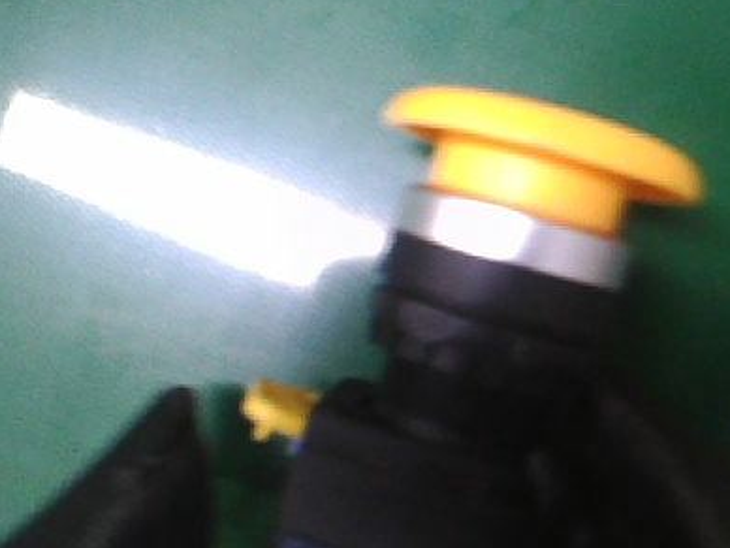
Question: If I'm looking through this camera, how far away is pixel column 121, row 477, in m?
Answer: 0.092 metres.

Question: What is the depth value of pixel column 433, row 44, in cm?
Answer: Somewhere near 13.3 centimetres.

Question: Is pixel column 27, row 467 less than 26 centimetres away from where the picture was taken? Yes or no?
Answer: yes

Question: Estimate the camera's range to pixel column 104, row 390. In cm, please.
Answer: Somewhere near 13.6 centimetres.

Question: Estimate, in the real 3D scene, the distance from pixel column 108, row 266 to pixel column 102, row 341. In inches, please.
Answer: About 0.4 inches, straight-line.

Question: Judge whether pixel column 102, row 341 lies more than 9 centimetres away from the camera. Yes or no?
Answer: yes

